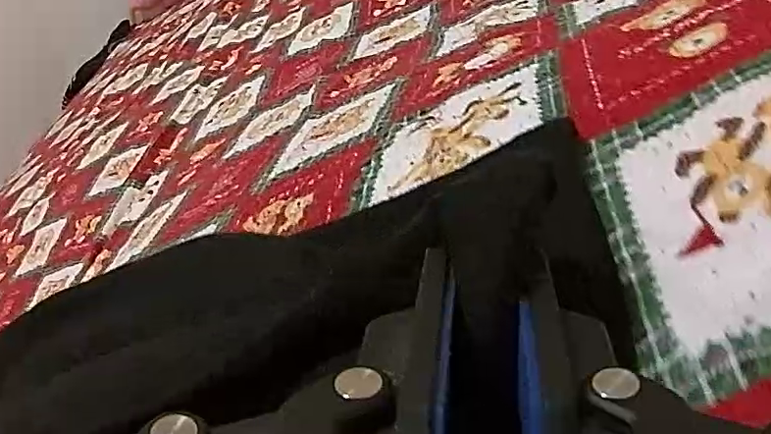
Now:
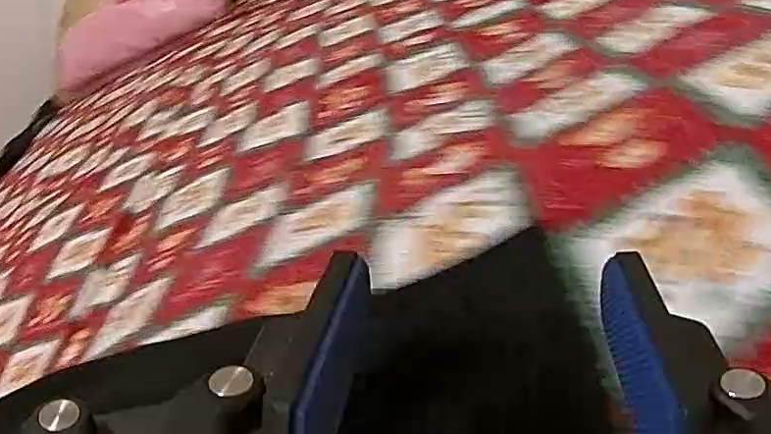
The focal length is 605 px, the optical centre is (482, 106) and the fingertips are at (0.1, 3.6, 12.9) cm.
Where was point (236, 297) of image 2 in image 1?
[236, 211]
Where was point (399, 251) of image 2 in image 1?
[409, 161]
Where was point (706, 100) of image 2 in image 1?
out of view
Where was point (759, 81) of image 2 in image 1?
out of view
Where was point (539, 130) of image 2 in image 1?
[595, 16]
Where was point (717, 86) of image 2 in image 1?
out of view
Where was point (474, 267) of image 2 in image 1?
[464, 178]
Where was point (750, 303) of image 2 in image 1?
out of view
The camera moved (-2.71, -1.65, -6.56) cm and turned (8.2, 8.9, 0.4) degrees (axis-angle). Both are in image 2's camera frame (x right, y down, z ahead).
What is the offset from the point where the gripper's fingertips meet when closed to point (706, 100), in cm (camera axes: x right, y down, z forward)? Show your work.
In image 1: out of view, so can't triangulate
Estimated depth ~ 29.4 cm
Right of the camera ~ 11.5 cm
Down from the camera ~ -0.3 cm
Offset = (right, down, depth) - fingertips = (11.5, -0.3, 29.4) - (0.1, 3.6, 12.9) = (11.4, -3.9, 16.5) cm
Between the fingers? no
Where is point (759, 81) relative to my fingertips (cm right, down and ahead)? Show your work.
In image 1: out of view, so can't triangulate
Estimated depth ~ 28.7 cm
Right of the camera ~ 14.2 cm
Down from the camera ~ -1.3 cm
Offset = (right, down, depth) - fingertips = (14.2, -1.3, 28.7) - (0.1, 3.6, 12.9) = (14.1, -4.9, 15.8) cm
Between the fingers? no
